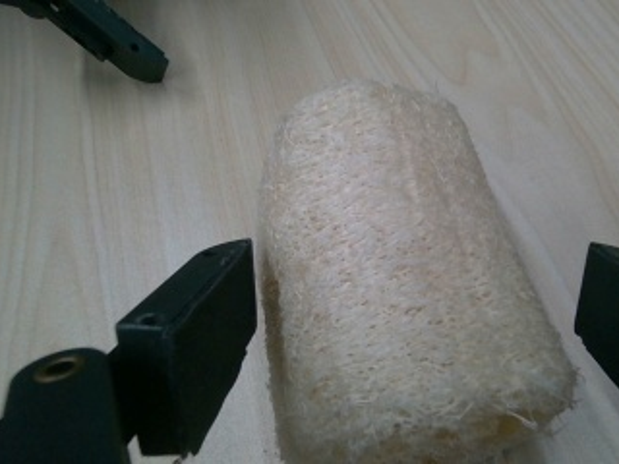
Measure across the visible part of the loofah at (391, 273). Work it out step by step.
True size ~ 5.2 cm
Edge pixels: (261, 287), (517, 261)
Size in pixels = sqrt((517 - 261)**2 + (287 - 261)**2) = 257 px
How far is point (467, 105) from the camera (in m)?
0.172
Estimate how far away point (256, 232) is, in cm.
15.1
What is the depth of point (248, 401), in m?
0.125
